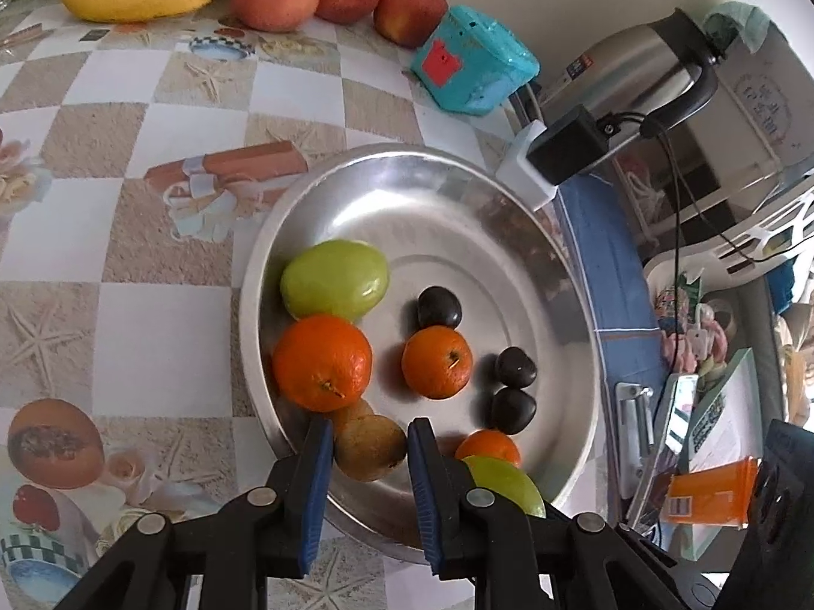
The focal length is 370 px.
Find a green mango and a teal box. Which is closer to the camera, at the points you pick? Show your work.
Green mango: pixel (334, 280), depth ≈ 15.6 cm
Teal box: pixel (471, 61), depth ≈ 23.5 cm
Compare the depths: 15.6 < 23.5
Closer: green mango
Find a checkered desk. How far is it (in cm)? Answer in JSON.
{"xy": [60, 244], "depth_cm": 13.5}
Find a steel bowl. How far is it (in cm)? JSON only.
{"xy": [420, 172], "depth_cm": 21.3}
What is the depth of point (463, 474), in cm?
9.6
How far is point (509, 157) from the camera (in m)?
0.283
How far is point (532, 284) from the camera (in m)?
0.253
